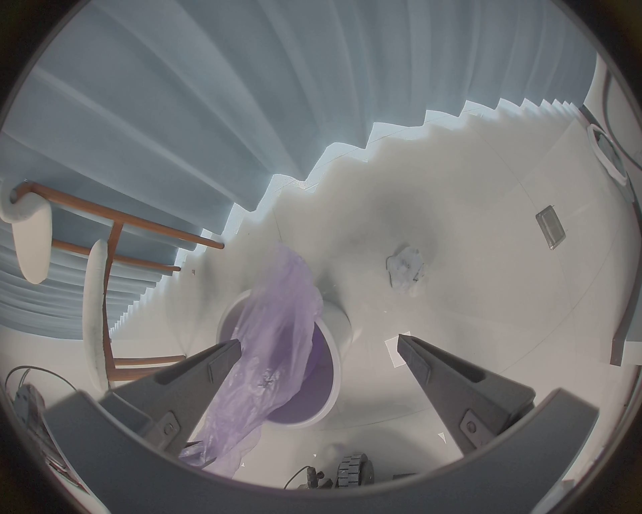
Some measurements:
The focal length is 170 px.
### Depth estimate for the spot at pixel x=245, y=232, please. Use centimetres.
Depth: 55 centimetres.

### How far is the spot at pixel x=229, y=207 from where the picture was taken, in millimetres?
That's 588 millimetres.

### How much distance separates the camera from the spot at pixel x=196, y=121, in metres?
Looks like 0.27 metres.

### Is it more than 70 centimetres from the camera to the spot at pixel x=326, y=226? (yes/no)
No.

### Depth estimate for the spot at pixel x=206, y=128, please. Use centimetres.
Somewhere near 30 centimetres.

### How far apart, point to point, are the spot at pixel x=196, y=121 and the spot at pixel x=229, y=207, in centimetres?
approx 34 centimetres

